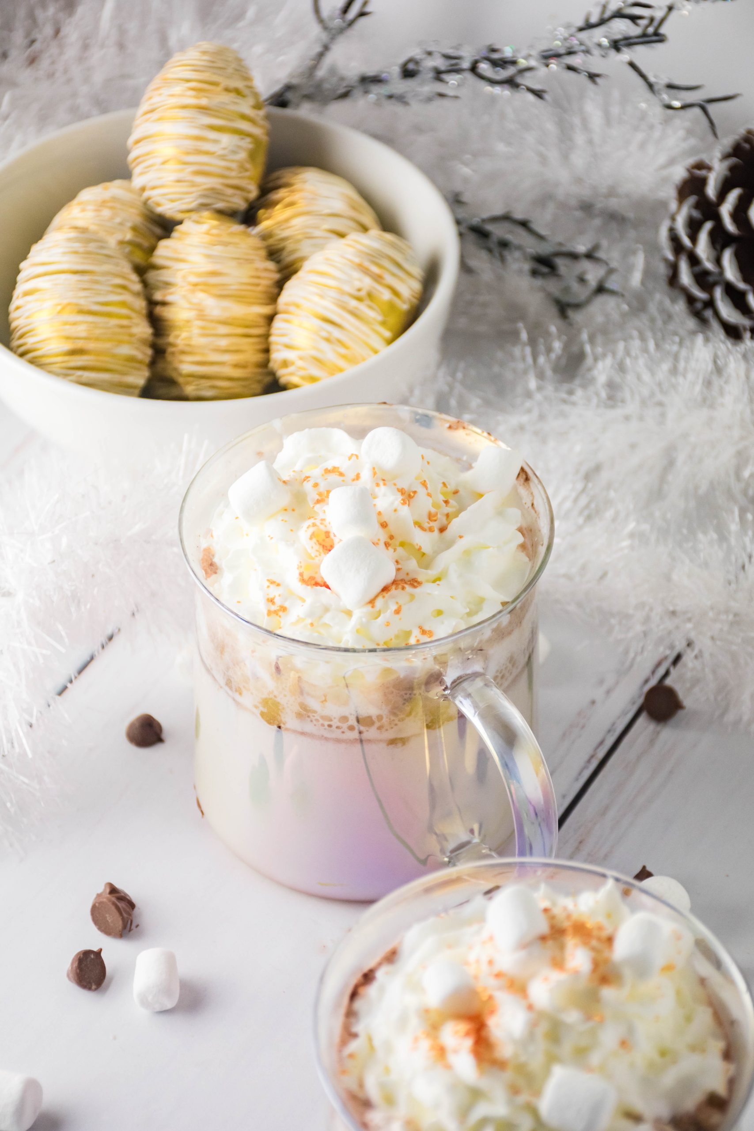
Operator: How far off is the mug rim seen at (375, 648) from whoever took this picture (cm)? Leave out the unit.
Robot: 37.8
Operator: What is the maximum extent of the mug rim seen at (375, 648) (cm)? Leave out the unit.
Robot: 8.3
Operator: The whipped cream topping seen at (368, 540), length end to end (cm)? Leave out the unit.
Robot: 7.4
